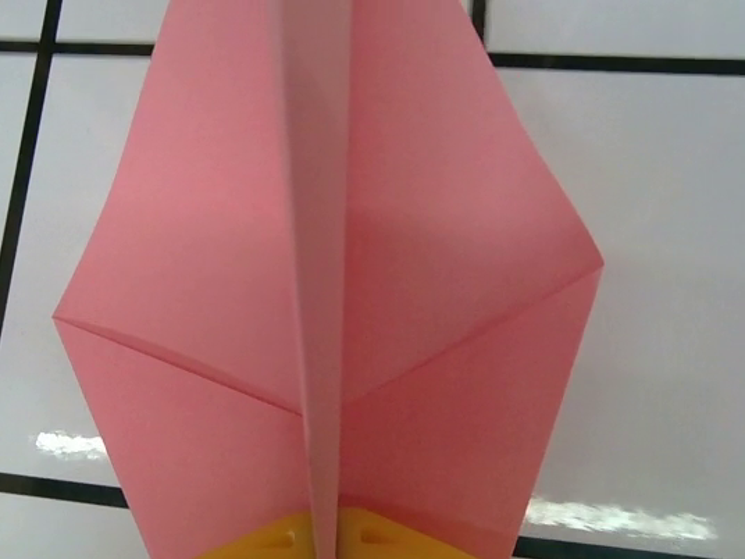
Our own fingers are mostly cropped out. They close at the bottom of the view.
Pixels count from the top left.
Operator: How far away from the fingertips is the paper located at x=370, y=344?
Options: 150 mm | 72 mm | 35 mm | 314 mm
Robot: 35 mm
